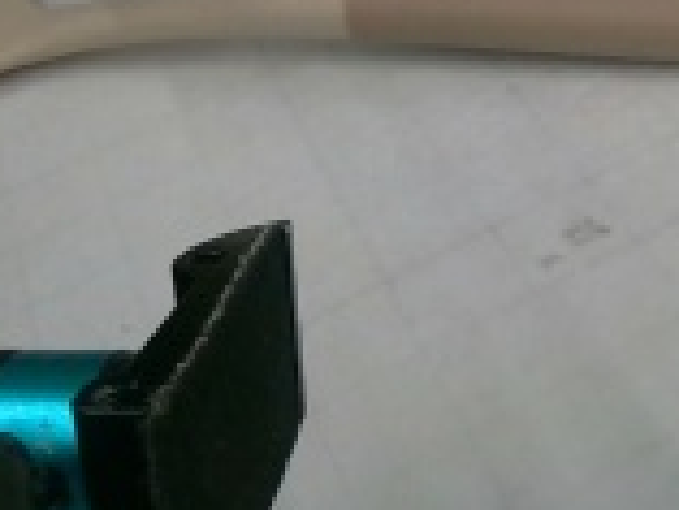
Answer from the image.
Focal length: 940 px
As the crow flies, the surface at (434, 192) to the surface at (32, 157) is 11 cm.
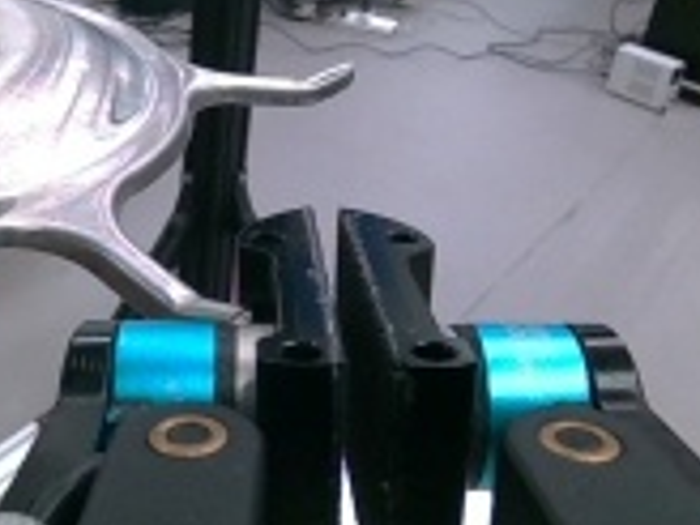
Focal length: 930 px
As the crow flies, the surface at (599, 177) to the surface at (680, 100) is 76 cm.
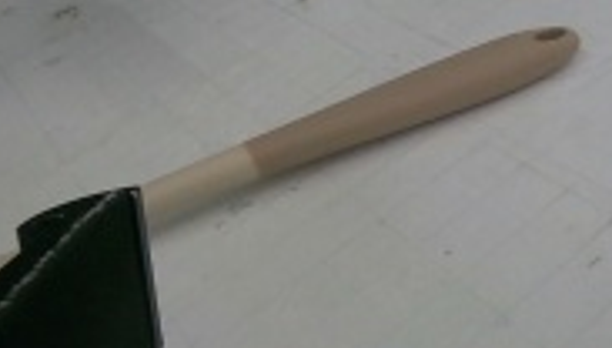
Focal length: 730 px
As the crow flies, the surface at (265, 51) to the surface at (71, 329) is 28 cm.
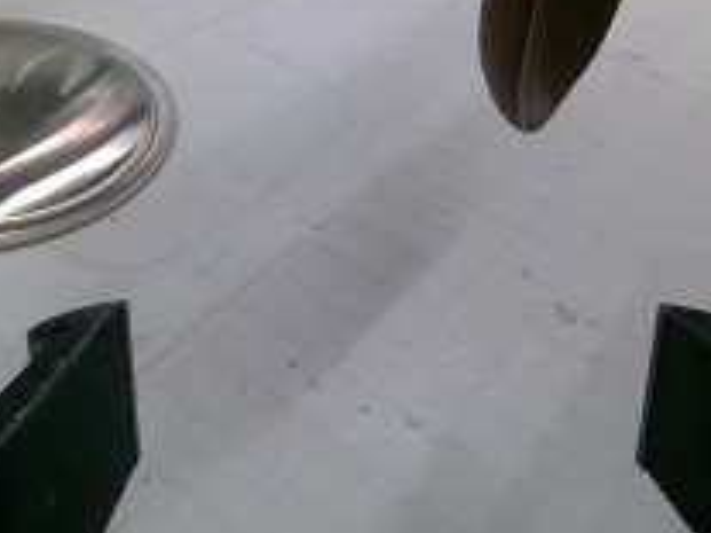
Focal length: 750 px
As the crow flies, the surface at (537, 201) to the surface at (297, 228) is 10 cm.
